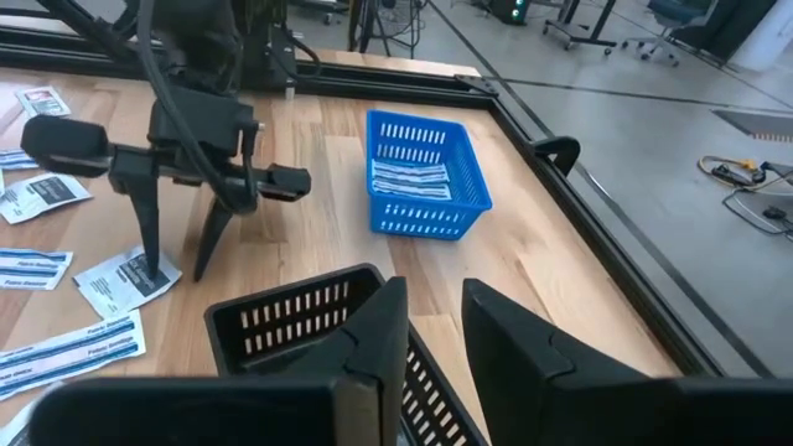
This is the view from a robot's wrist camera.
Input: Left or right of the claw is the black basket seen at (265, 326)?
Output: left
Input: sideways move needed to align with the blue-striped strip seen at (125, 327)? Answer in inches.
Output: left: 7.7
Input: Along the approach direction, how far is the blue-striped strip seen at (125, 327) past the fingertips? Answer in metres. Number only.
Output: 0.132
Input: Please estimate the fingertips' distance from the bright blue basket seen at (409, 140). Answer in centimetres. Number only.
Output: 37.9
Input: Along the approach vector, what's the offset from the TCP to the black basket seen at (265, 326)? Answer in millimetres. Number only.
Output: 121
